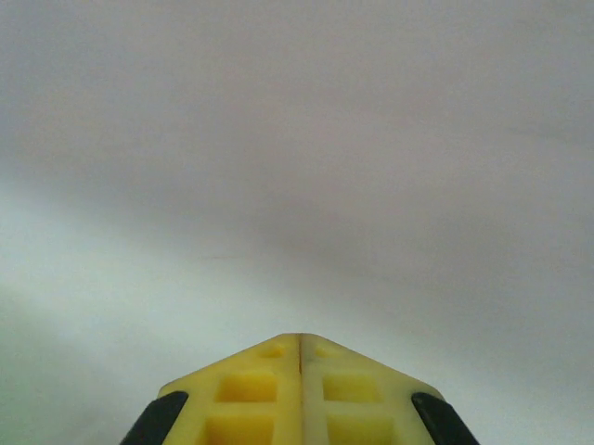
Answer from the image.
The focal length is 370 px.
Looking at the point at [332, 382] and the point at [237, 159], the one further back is the point at [237, 159].
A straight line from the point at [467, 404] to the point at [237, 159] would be 0.161 m long.
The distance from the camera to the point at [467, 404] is 0.152 m.
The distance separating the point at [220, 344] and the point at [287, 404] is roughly 0.152 m.
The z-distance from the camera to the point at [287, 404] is 0.061 m.
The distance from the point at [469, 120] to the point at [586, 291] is 0.080 m.
